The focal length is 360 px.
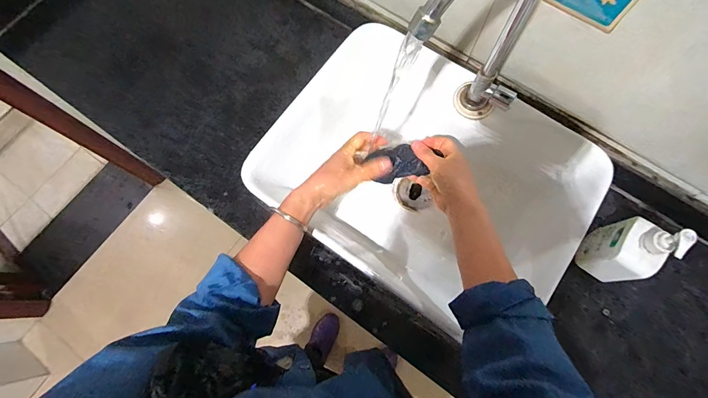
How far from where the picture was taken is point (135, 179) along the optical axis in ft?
5.179

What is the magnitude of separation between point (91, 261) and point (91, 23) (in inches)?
44.06

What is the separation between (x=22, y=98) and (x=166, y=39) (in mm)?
578

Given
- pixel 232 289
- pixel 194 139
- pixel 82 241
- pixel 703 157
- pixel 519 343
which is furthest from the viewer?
pixel 82 241

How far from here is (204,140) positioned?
2.349 feet

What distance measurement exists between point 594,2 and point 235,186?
624 millimetres

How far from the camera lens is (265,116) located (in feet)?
2.359

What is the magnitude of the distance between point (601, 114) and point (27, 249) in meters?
2.078

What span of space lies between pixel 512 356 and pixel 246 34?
799 millimetres

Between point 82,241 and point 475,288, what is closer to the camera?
point 475,288

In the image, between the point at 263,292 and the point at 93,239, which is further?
the point at 93,239

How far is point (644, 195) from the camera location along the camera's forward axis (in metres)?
0.682

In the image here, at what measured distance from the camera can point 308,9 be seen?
2.632 ft

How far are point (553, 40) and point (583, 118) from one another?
6.23 inches

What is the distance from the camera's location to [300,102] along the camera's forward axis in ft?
1.931

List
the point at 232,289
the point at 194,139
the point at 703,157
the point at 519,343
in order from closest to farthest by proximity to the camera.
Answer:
the point at 519,343 < the point at 232,289 < the point at 703,157 < the point at 194,139

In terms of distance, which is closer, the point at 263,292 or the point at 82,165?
the point at 263,292

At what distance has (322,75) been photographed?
59.8cm

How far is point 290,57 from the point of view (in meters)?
0.776

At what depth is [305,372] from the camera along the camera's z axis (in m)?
0.531

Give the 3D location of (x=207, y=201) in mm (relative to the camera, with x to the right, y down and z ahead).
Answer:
(-279, 4, 679)

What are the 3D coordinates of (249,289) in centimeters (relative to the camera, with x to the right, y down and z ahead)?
(-11.5, 10.0, 39.3)

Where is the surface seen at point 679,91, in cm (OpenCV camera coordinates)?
(45.5, -15.1, 49.9)
